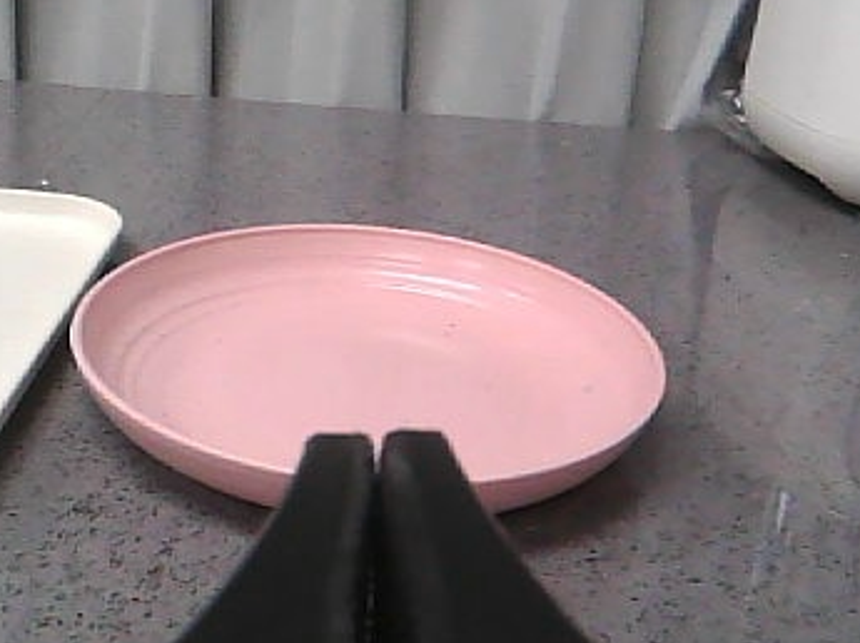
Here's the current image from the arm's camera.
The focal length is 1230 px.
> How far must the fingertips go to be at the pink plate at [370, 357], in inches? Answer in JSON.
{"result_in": 12.9}
